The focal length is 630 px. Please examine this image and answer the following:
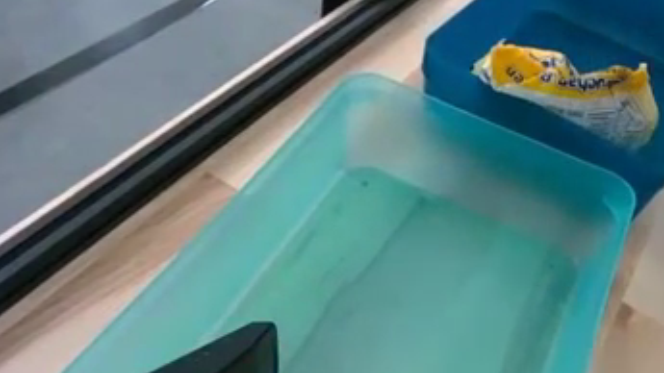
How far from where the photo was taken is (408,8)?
22.27 inches

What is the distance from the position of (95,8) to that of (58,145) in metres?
0.601

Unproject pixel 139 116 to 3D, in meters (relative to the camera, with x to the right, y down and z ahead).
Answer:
(-0.489, -0.179, 1.758)

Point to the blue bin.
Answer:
(501, 37)

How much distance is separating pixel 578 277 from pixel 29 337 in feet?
0.994

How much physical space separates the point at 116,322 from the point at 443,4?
16.74 inches

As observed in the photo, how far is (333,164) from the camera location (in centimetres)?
41.4

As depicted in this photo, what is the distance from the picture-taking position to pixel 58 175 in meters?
1.603

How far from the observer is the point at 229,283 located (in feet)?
1.167

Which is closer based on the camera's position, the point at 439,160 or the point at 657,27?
the point at 439,160

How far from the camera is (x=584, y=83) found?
1.194 feet

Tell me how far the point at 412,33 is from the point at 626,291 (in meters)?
0.285

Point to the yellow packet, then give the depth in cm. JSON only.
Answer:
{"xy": [574, 87], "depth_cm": 36.5}

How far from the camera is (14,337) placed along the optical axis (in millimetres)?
331

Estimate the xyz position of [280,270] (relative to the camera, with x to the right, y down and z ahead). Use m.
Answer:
(-0.028, 0.048, 0.365)

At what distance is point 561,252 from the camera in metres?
0.382

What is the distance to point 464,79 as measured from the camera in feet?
1.321

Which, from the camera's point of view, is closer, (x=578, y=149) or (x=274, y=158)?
(x=274, y=158)

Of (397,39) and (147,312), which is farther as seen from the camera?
(397,39)
